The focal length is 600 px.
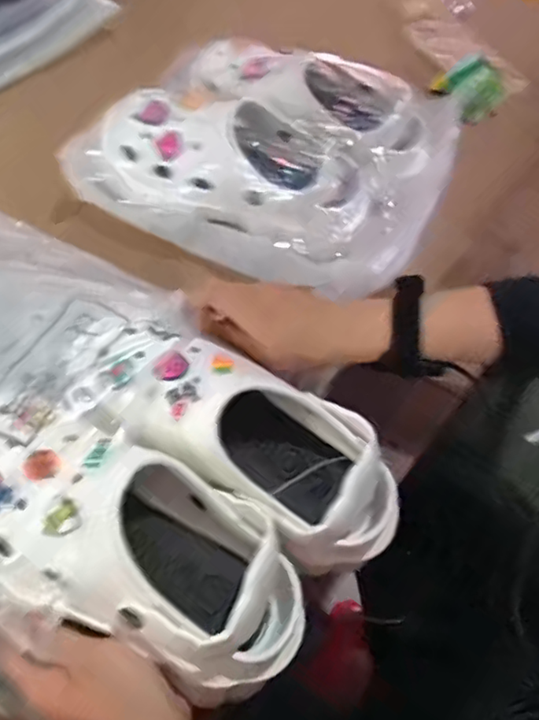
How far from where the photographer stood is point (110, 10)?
69.4 cm

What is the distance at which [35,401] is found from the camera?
1.327 ft

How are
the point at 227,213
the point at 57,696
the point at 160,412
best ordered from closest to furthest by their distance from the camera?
the point at 57,696 → the point at 160,412 → the point at 227,213

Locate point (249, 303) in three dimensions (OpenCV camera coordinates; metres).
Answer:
(-0.014, -0.042, 0.440)

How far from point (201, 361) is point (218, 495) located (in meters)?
0.10

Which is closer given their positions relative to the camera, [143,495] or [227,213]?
[143,495]

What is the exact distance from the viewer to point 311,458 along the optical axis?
442 millimetres

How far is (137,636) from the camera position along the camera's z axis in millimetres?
360

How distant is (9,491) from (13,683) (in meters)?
0.11

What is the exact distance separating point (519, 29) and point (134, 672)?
822mm

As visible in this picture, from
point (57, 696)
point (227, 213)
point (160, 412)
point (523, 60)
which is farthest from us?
point (523, 60)

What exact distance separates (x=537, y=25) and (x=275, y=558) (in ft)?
2.32

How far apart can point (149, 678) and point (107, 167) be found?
0.42m

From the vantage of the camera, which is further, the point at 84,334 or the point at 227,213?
the point at 227,213

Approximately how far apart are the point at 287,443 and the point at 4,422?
0.19m

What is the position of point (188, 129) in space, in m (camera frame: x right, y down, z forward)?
(-0.072, -0.206, 0.523)

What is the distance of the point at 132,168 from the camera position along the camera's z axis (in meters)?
0.55

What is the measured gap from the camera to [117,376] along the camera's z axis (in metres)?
0.43

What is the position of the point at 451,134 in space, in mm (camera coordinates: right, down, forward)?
(182, -227, 586)

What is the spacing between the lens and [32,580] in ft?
1.20

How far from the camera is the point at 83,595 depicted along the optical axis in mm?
360

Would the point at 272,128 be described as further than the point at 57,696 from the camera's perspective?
Yes

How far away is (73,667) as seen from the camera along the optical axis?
0.35 meters
